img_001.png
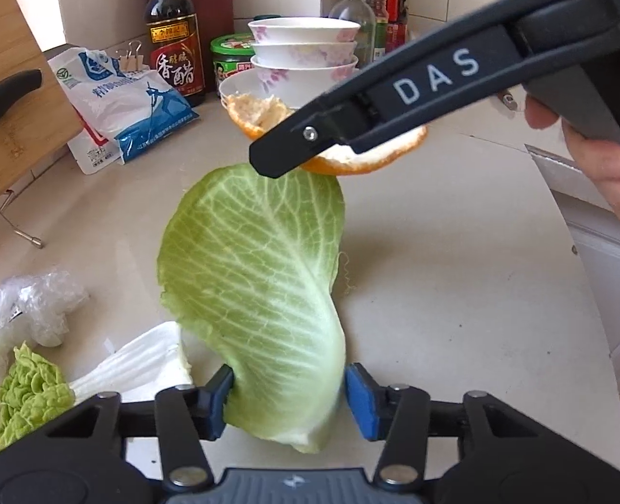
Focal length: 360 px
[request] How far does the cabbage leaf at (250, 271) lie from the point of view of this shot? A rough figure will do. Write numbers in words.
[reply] Fifteen centimetres.
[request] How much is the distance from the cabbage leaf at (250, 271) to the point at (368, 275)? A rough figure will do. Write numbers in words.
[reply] Nine centimetres.
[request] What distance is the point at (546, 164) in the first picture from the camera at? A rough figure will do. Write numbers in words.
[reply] Forty-one centimetres.
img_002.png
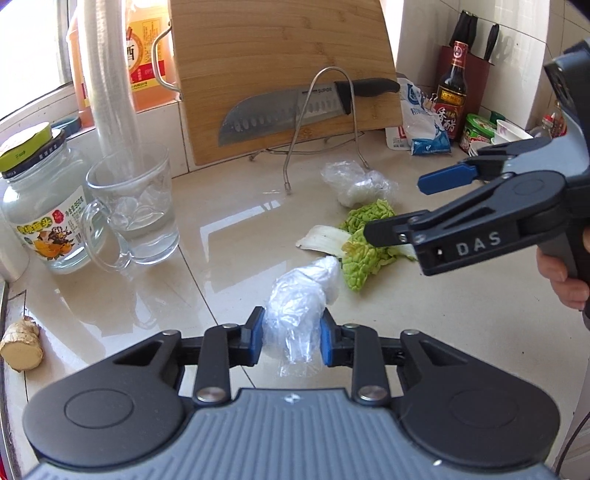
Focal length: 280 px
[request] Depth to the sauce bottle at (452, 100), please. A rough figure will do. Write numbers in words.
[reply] Forty-five centimetres.
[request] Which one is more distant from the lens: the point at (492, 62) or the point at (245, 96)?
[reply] The point at (492, 62).
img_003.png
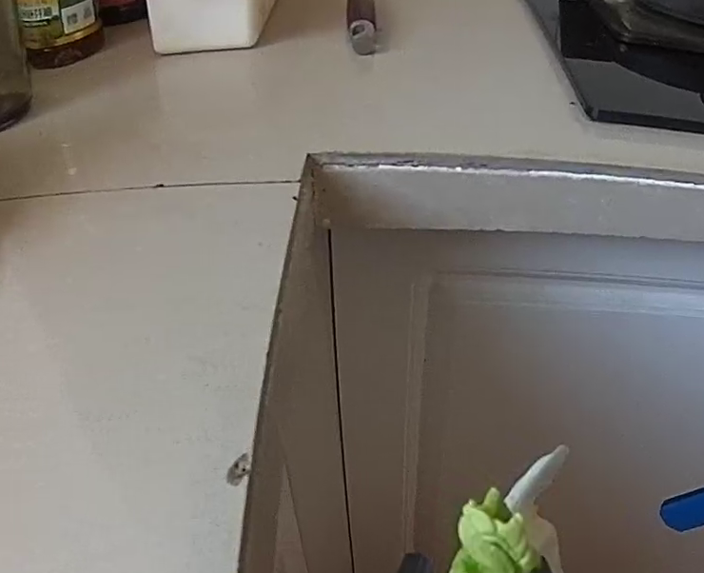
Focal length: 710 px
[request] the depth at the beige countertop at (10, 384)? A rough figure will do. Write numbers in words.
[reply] Twenty-eight centimetres.
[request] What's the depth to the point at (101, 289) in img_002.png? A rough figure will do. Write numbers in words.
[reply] Twenty-two centimetres.
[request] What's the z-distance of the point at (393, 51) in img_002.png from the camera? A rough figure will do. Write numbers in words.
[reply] Forty-four centimetres.
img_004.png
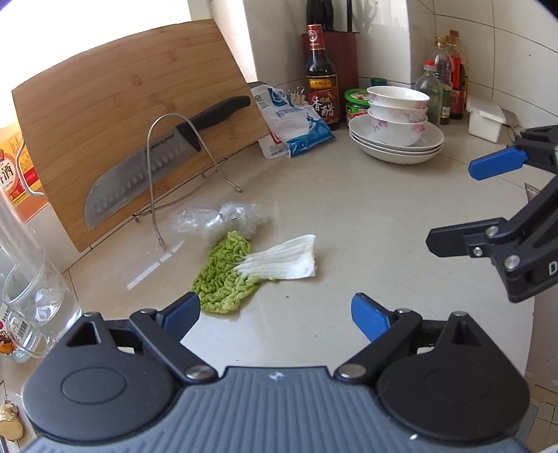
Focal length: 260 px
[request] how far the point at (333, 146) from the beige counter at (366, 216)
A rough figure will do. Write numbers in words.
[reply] Twenty-two centimetres.
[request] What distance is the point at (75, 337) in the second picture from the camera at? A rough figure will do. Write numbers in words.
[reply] Eighteen centimetres.
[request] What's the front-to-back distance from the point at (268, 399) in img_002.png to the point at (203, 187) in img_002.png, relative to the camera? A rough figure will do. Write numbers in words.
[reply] Twenty-nine centimetres.
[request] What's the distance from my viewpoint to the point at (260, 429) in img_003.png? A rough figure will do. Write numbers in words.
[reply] Twenty-six centimetres.
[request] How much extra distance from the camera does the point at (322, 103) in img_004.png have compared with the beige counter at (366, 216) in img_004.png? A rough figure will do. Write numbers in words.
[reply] Eighteen centimetres.
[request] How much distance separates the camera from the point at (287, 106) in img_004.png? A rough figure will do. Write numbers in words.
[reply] Forty-seven centimetres.
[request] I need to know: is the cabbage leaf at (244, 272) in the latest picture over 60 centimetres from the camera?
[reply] No.
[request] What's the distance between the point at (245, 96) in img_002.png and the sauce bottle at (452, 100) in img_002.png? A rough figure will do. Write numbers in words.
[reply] Forty-five centimetres.
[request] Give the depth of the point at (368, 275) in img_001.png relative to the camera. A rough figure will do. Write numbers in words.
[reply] Twenty-two centimetres.
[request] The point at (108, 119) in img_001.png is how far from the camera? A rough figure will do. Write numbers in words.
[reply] Thirty-one centimetres.
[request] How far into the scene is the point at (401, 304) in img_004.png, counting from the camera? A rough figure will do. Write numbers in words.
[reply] Twenty-two centimetres.
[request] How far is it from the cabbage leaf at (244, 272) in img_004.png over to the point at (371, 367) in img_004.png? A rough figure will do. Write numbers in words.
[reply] Twenty-one centimetres.
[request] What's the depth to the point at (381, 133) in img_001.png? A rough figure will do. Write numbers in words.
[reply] Eight centimetres.
